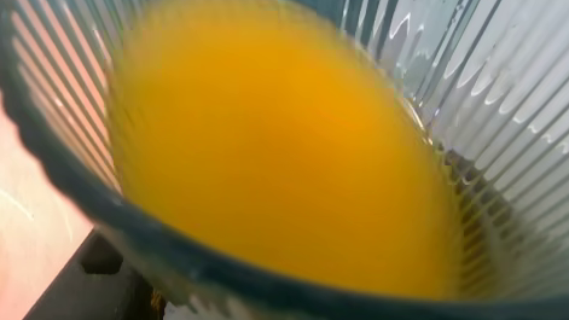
Question: Say whether the surface at (53, 266) is located less than 11 cm from the camera that shot this.
Answer: no

Question: Need to know how much deeper the surface at (11, 307) is than the surface at (94, 313). [cm]
Answer: 9.3

Question: How long would a straight line from the surface at (70, 228) to the surface at (11, 307) be, in cm?
Answer: 4.1

